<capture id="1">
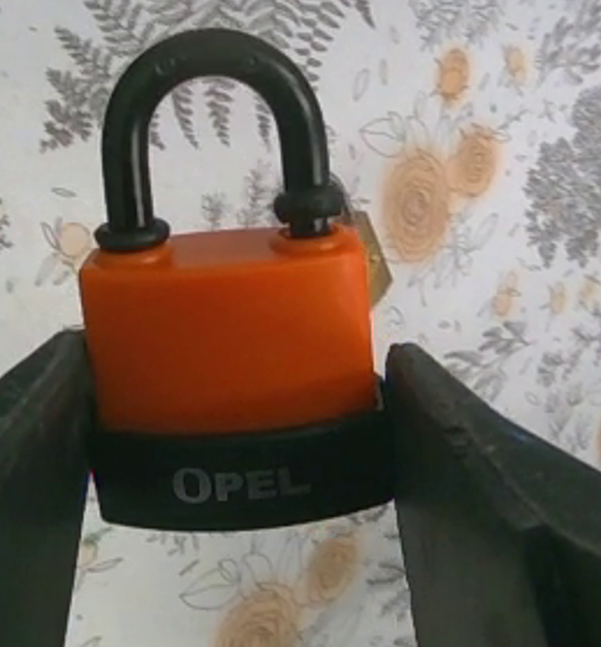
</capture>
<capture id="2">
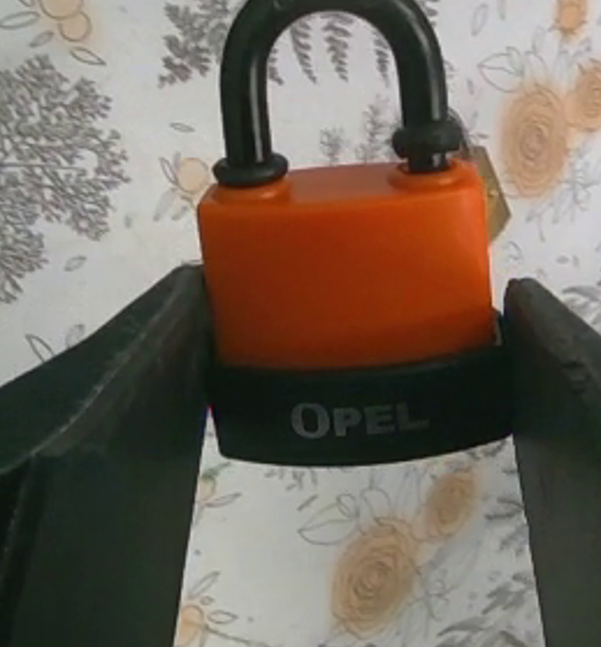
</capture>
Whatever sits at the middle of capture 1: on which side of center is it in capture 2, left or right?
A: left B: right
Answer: B: right
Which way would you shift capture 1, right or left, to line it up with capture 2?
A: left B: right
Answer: B: right
